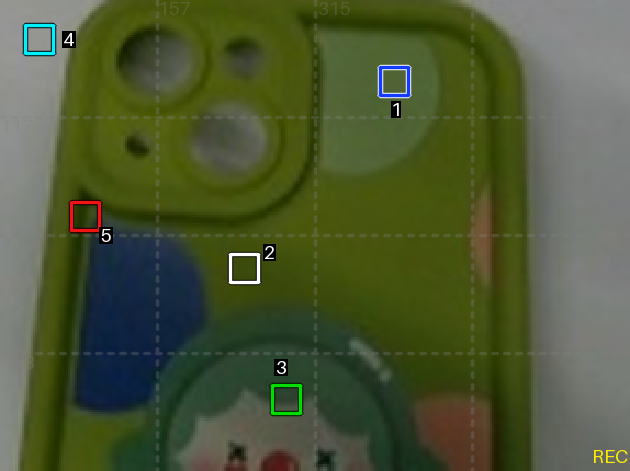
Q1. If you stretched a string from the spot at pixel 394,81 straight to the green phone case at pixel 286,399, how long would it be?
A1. Approx. 5.4 cm.

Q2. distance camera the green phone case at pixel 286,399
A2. Approx. 15.4 cm.

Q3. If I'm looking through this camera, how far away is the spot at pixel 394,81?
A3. Approx. 16.7 cm.

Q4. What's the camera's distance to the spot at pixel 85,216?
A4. Approx. 16.0 cm.

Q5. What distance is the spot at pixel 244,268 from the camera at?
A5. Approx. 15.8 cm.

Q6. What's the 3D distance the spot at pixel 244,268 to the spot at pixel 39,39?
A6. Approx. 5.6 cm.

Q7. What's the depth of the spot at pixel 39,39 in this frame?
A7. Approx. 17.4 cm.

